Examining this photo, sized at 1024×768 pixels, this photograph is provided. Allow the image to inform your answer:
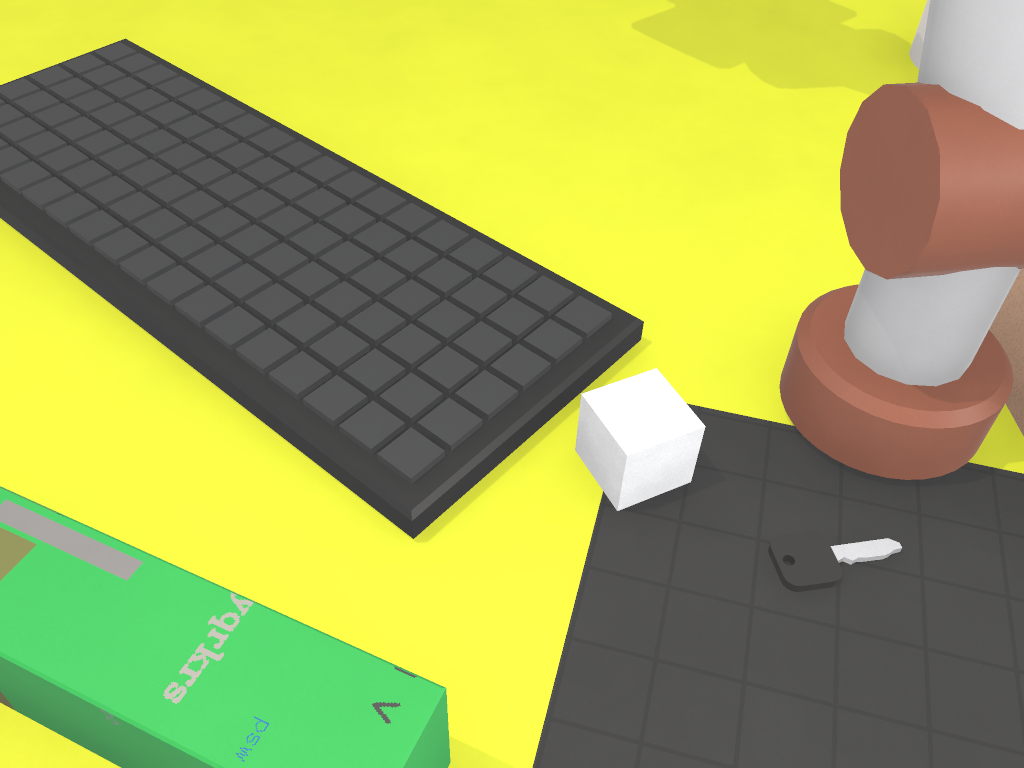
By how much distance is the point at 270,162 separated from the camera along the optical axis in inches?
17.01

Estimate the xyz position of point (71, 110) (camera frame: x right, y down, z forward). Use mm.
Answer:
(-220, -136, 461)

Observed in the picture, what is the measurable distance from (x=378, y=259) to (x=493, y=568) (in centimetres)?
14.8

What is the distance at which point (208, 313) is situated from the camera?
35.7cm

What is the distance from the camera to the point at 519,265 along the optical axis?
383 millimetres

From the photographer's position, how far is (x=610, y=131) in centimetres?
49.2

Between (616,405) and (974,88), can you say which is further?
(616,405)

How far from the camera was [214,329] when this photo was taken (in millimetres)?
351

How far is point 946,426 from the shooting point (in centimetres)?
30.5

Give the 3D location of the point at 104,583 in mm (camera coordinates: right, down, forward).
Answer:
(-106, 52, 240)

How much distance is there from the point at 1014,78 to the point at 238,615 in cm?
24.8

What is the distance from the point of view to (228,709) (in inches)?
8.54

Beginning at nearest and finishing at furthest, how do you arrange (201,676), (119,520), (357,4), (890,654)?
(201,676) → (890,654) → (119,520) → (357,4)

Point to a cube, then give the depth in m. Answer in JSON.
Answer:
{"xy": [638, 438], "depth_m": 0.299}

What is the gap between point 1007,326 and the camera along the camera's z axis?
0.355 metres

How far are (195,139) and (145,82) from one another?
69 mm

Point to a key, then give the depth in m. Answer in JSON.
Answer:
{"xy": [821, 558], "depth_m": 0.301}

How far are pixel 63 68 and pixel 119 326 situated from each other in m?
0.207

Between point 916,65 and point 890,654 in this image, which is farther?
point 916,65
